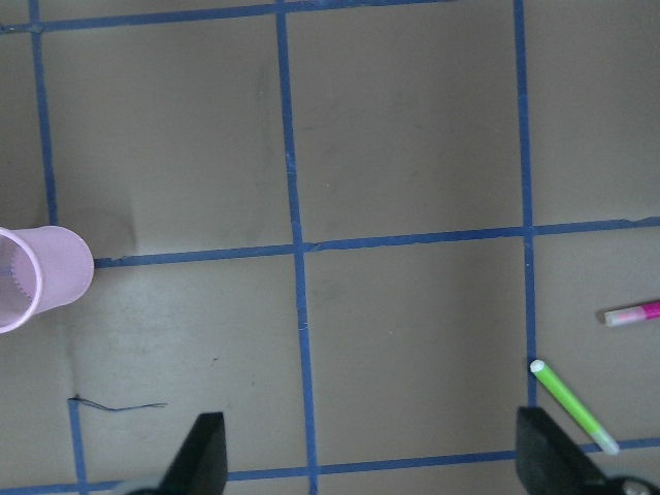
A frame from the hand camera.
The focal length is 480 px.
Question: Scanning the image from right to left, is the cup located at x=46, y=262 passed before the pink pen located at x=620, y=319?
Answer: No

Question: If the wrist camera were rolled a half turn about its viewing axis before the shot, which side of the pink pen located at x=620, y=319 would the cup located at x=46, y=262 appear on, left or right?
Answer: Right

